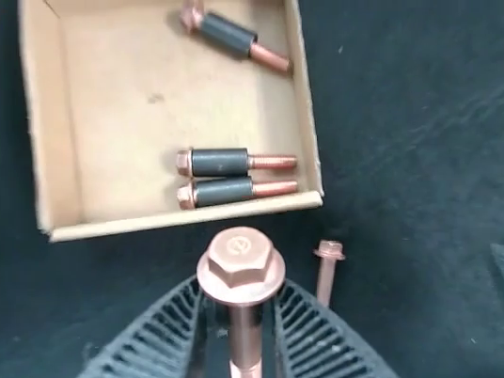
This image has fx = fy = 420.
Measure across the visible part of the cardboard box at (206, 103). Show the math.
Actual size ≈ 17.4 cm
Edges: (30, 121), (310, 94)
Size in the image = √((310 - 30)² + (121 - 94)²) = 281 px
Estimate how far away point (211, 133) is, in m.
0.288
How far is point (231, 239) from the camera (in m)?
0.118
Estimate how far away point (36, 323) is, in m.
0.283
